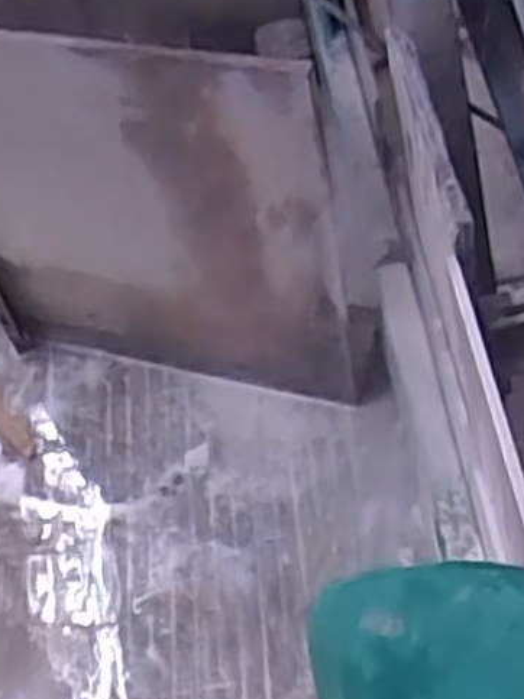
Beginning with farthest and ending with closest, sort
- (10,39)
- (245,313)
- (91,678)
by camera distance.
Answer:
(245,313)
(91,678)
(10,39)

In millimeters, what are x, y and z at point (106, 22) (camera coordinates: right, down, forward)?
(-272, -570, 1912)

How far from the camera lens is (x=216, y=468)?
1.465m

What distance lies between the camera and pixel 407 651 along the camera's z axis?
2.076 ft

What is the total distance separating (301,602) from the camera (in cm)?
132.8

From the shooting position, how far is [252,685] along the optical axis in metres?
1.274

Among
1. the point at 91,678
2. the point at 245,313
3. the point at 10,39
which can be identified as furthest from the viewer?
the point at 245,313

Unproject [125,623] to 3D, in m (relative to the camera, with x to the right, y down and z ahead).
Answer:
(-0.178, 0.357, 1.342)

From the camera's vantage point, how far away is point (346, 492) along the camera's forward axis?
56.27 inches

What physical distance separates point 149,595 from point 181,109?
24.69 inches

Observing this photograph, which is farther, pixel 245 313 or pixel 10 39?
pixel 245 313

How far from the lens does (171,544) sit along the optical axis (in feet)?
4.612

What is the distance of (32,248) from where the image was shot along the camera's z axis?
4.630 ft

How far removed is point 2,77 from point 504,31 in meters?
0.520

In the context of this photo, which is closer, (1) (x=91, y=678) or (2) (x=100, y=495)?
(1) (x=91, y=678)

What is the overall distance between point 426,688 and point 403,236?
88.0 cm

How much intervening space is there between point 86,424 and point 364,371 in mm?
419

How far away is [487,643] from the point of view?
2.006ft

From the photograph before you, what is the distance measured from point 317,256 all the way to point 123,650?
0.554 meters

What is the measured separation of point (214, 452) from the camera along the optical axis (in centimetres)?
148.6

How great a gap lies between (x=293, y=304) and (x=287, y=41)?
0.788 meters

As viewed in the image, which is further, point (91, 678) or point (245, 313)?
point (245, 313)

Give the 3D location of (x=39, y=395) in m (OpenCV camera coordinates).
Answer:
(-0.334, 0.072, 1.588)
